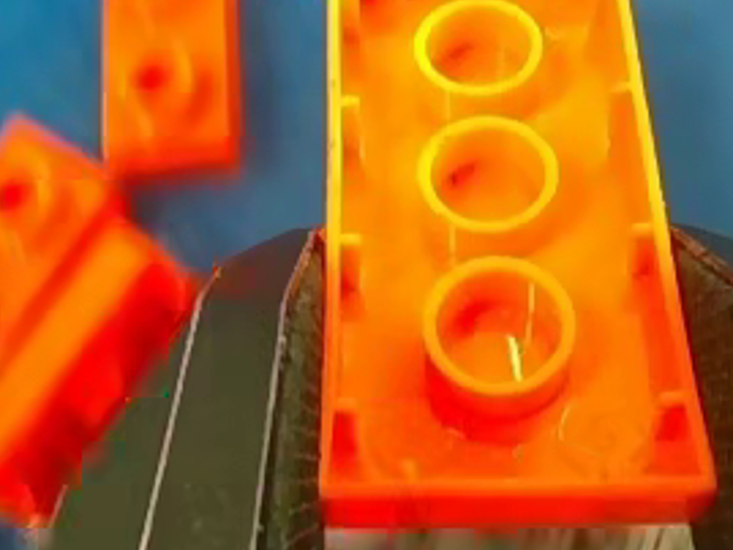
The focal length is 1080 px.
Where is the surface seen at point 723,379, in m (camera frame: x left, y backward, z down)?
(-0.026, -0.081, 0.008)

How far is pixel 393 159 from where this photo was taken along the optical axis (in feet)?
0.344

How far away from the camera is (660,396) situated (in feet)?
0.288

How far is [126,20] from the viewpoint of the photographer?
133 mm

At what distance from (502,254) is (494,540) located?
0.034 meters

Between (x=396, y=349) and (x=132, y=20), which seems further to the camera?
(x=132, y=20)

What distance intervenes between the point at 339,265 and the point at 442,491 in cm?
2.2

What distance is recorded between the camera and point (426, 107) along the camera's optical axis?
106 mm

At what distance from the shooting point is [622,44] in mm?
102

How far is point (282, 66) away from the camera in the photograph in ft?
0.456

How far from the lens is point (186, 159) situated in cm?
13.1

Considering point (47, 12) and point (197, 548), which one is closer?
point (197, 548)

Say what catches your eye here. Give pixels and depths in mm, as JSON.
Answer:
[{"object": "flat orange brick", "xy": [505, 208], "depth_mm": 101}]

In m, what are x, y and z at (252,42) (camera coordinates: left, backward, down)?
(0.015, -0.141, -0.031)

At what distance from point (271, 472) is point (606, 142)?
0.172 feet

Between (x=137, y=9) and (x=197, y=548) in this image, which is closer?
(x=197, y=548)

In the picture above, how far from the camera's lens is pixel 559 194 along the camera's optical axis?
10.0cm
